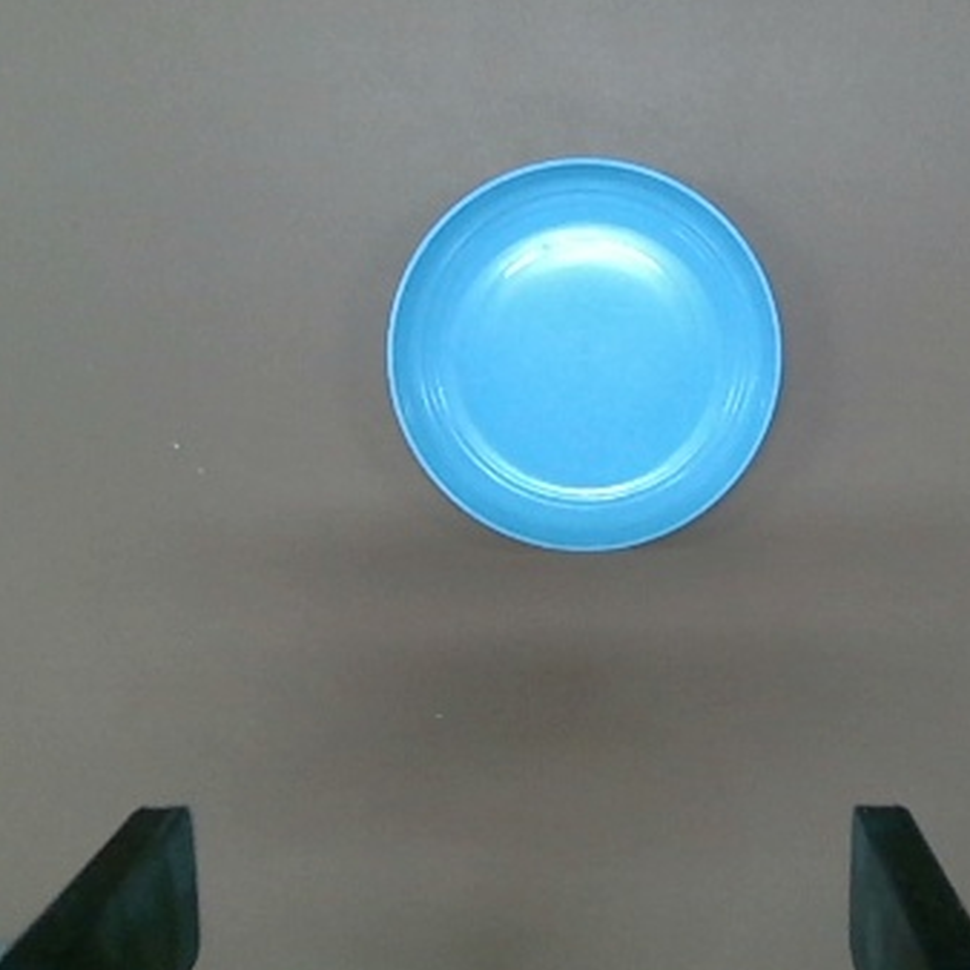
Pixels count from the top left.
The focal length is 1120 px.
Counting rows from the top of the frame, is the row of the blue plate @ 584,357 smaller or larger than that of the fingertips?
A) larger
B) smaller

B

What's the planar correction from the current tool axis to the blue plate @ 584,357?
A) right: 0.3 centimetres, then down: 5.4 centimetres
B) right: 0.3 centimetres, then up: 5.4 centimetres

B

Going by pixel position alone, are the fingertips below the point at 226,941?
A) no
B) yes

A

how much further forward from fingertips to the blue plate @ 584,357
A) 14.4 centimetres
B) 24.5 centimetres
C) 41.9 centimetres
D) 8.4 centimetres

C

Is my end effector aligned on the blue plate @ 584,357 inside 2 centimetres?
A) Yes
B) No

B

